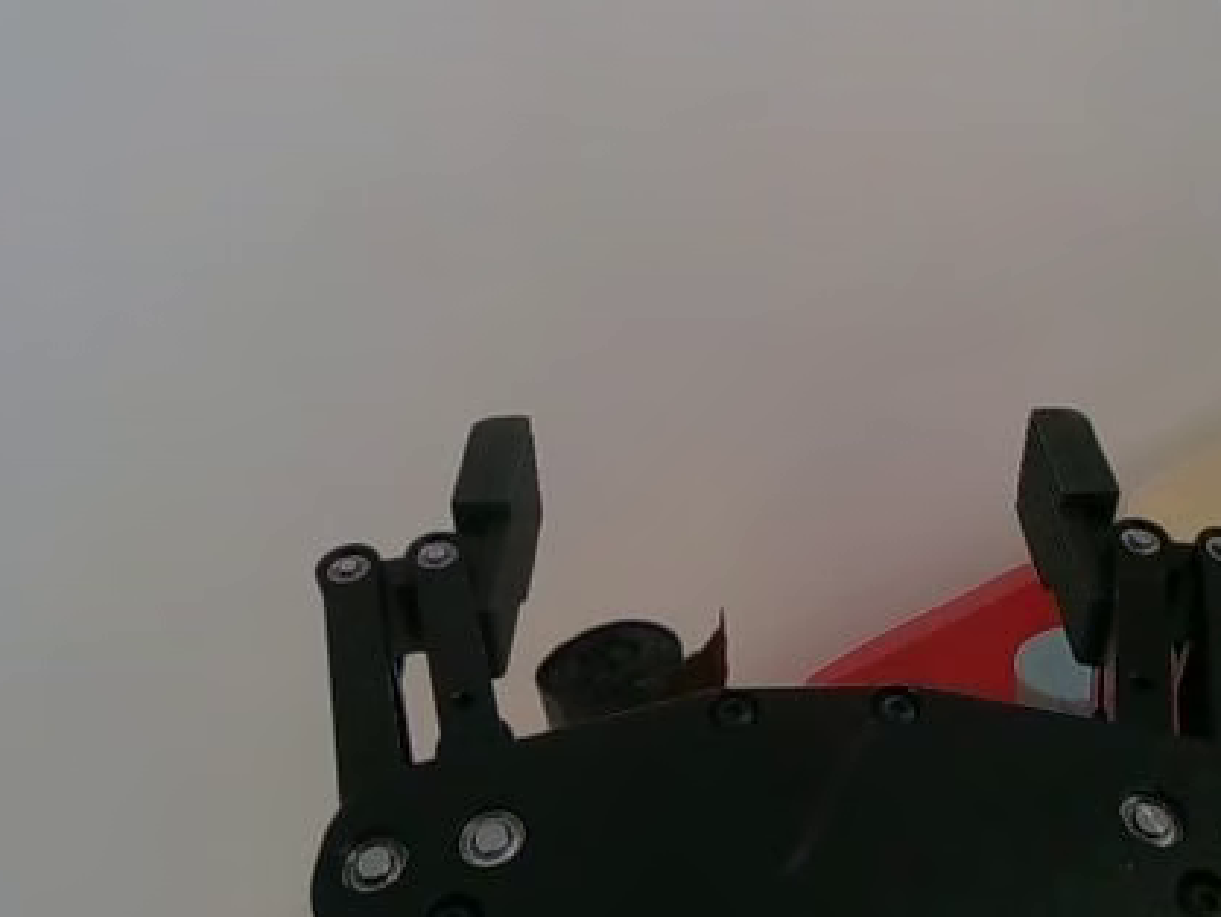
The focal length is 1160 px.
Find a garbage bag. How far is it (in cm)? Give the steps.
Pixel: (614, 667)
Edge pixels: (537, 687), (726, 637)
Size in pixels = √((726 − 537)² + (687 − 637)²) = 196 px
Actual size ≈ 6.1 cm
Distance = focal length × actual size ÷ size in pixels = 1160 × 6.1 ÷ 196 = 36.1 cm
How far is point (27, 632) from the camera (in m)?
0.41
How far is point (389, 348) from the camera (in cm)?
45.9
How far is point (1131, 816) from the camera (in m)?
0.10
